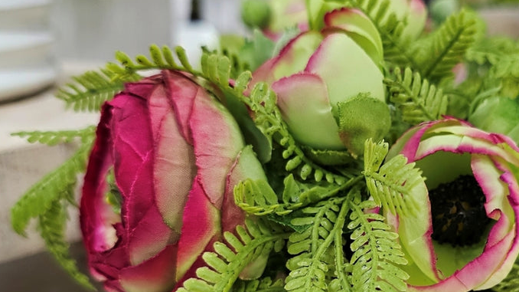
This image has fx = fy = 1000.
> What's the camera's distance to the artificial flower arrangement seen at (x=349, y=231)?
a) 49.5 cm b) 23.3 cm c) 33.9 cm
c)
> Q: distance between the white ceramic vase seen at (x=110, y=17) and the artificial flower arrangement seen at (x=349, y=231)?
a) 76.9 cm b) 29.3 cm c) 47.5 cm
c)
> What's the camera's distance to the white ceramic vase seen at (x=110, y=17)?
a) 138.6 cm b) 74.3 cm
b)
